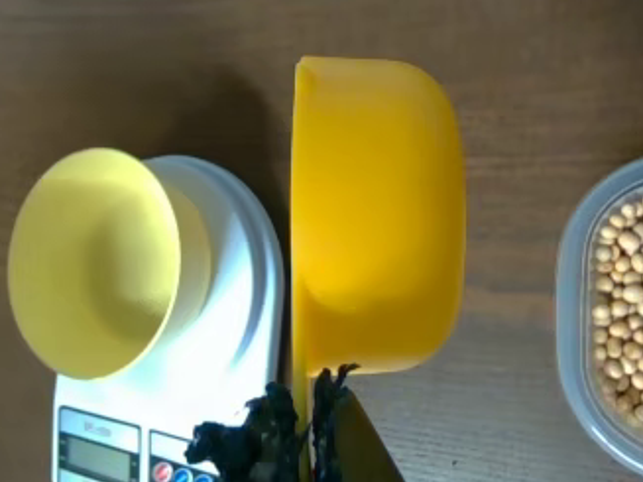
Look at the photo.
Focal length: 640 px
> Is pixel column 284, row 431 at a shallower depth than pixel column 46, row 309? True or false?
True.
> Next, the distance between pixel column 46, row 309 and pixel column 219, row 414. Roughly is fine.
Taking depth into account, pixel column 46, row 309 and pixel column 219, row 414 are 0.11 m apart.
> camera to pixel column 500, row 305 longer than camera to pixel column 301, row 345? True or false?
True.
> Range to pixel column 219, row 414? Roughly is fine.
Looking through the camera, pixel column 219, row 414 is about 0.35 m away.
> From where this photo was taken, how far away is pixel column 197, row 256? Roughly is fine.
Seen from the camera, pixel column 197, row 256 lies at a depth of 0.32 m.
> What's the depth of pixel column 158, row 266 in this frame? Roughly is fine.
From the lens, pixel column 158, row 266 is about 0.35 m away.
